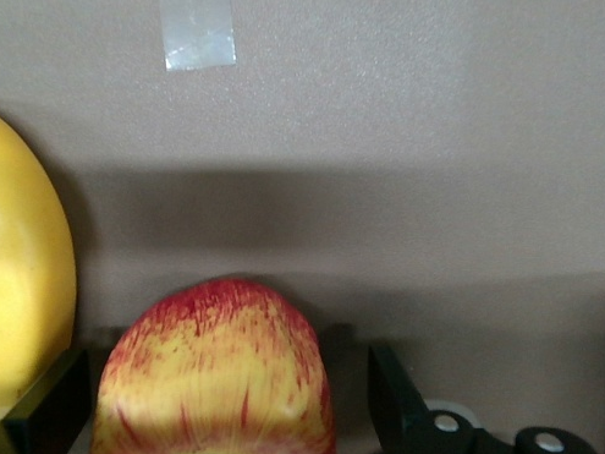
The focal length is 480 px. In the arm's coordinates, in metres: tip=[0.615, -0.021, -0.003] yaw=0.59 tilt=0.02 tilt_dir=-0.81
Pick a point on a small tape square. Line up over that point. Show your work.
Small tape square: pixel (198, 23)
Going straight down, the gripper lands at: (231, 358)
Error right in the picture: about -0.008 m
Error up in the picture: about 0.114 m
Picture right, in the arm's axes = (cos(yaw), sin(yaw)) = (cos(0.59), sin(0.59)) = (0.831, 0.556)
Picture up, in the arm's axes = (-sin(yaw), cos(yaw)) = (-0.556, 0.831)
Move = error right * picture right + error up * picture up = -0.008 * (0.831, 0.556) + 0.114 * (-0.556, 0.831) = (-0.070, 0.090) m
Goal = tip + move = (0.615, -0.021) + (-0.070, 0.090) = (0.545, 0.069) m
Distance to move = sqrt((-0.070)^2 + 0.090^2) = 0.114 m
Lined up before the move (within 0.02 m)? 0.114 >= 0.02, so no
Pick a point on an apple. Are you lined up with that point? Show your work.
Apple: pixel (216, 375)
Going straight down, the gripper lands at: (231, 358)
Error right in the picture: about 0.001 m
Error up in the picture: about 0.021 m (as if seen from straight overhead; perspective puts the point's pixel below the landing spot)
Picture right, in the arm's axes = (cos(yaw), sin(yaw)) = (cos(0.59), sin(0.59)) = (0.831, 0.556)
Picture up, in the arm's axes = (-sin(yaw), cos(yaw)) = (-0.556, 0.831)
Move = error right * picture right + error up * picture up = 0.001 * (0.831, 0.556) + 0.021 * (-0.556, 0.831) = (-0.011, 0.018) m
Goal = tip + move = (0.615, -0.021) + (-0.011, 0.018) = (0.604, -0.003) m
Distance to move = sqrt((-0.011)^2 + 0.018^2) = 0.021 m
Lined up (within 0.02 m)? 0.021 >= 0.02, so no
